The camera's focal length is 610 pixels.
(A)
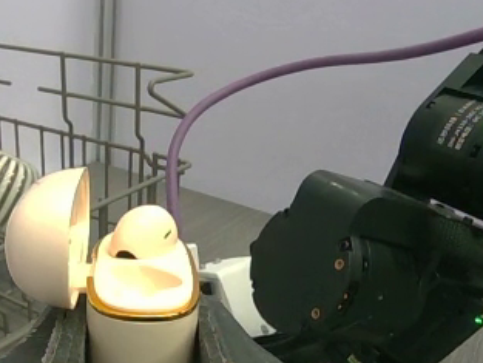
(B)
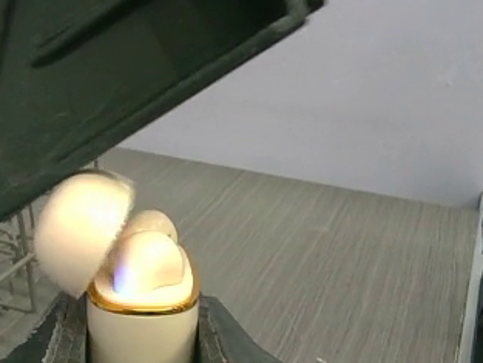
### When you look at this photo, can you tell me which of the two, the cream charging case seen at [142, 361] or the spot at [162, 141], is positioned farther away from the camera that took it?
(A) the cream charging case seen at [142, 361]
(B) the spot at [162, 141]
(B) the spot at [162, 141]

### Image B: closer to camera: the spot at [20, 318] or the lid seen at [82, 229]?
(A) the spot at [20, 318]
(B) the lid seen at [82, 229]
(B) the lid seen at [82, 229]

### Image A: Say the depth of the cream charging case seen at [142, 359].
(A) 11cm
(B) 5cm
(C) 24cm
(A) 11cm

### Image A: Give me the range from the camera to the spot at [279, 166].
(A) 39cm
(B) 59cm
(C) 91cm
(C) 91cm

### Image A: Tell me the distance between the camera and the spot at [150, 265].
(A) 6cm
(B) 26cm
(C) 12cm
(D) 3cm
(C) 12cm

